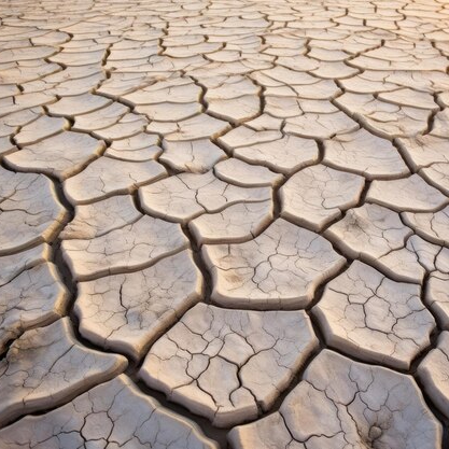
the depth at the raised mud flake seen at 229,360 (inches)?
roughly 28.1 inches

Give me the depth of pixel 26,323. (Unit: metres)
roughly 0.750 metres

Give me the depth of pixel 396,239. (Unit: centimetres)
roughly 91.9 centimetres

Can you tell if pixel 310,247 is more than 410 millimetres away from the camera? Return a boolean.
true

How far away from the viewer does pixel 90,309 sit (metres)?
roughly 0.778 metres

